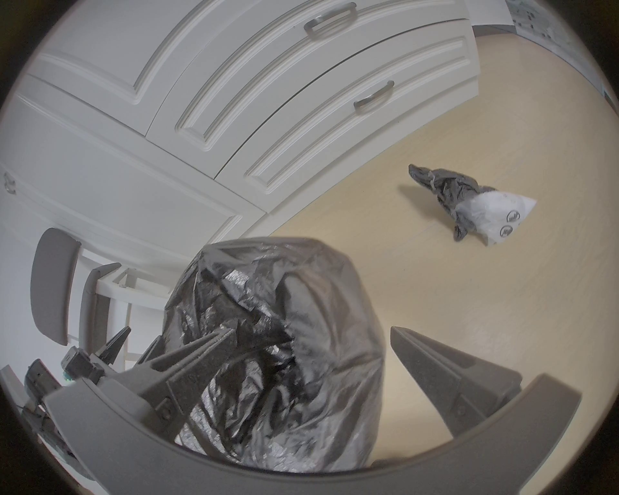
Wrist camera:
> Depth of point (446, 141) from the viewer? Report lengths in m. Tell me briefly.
About 0.305 m from the camera.
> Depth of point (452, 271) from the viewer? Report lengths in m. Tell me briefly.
About 0.242 m from the camera.
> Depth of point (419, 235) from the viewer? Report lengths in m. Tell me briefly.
About 0.300 m from the camera.
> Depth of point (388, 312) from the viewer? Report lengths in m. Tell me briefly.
About 0.291 m from the camera.
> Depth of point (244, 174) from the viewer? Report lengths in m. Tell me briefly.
About 0.361 m from the camera.
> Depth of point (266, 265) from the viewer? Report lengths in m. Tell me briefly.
About 0.143 m from the camera.
